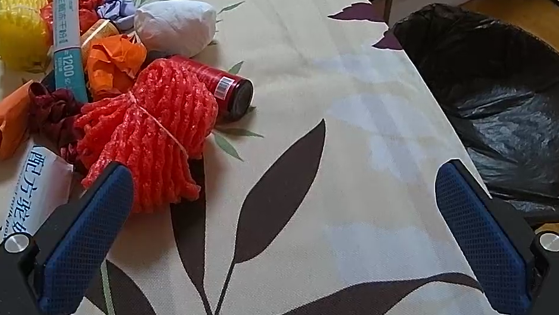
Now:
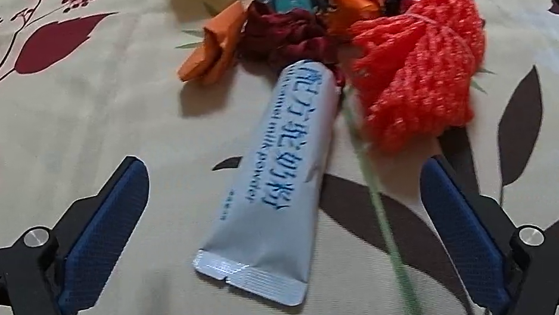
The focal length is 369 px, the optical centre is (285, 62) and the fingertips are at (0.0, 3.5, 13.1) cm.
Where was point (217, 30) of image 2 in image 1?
out of view
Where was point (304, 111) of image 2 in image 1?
[29, 190]
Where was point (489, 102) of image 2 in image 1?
[243, 170]
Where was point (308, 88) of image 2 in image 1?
[33, 170]
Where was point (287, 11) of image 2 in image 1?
[56, 91]
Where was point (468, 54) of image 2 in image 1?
[163, 134]
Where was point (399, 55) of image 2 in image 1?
[104, 140]
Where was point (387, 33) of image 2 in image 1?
[102, 115]
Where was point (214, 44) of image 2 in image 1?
out of view
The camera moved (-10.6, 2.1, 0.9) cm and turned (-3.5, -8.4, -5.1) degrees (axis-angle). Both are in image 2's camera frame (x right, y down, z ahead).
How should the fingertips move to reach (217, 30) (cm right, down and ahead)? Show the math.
In image 1: out of view, so can't triangulate
Estimated depth ≈ 17.1 cm
Right of the camera = (x - centre x) · depth / focal length = (217 - 285) · 17.1 / 369 = -3.2 cm
Down from the camera = (y - centre y) · depth / focal length = (30 - 62) · 17.1 / 369 = -1.5 cm
Offset = (right, down, depth) - fingertips = (-3.2, -1.5, 17.1) - (0.0, 3.5, 13.1) = (-3.2, -5.0, 4.0) cm
Between the fingers? no
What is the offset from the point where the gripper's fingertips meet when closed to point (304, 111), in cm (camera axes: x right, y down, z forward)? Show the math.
In image 1: (29, 190)
Lens distortion: too large to triangulate
Estimated depth ≈ 13.8 cm
Right of the camera = (x - centre x) · depth / focal length = (304 - 285) · 13.8 / 369 = 0.7 cm
Down from the camera = (y - centre y) · depth / focal length = (111 - 62) · 13.8 / 369 = 1.8 cm
Offset = (right, down, depth) - fingertips = (0.7, 1.8, 13.8) - (0.0, 3.5, 13.1) = (0.7, -1.7, 0.7) cm
Between the fingers? maybe
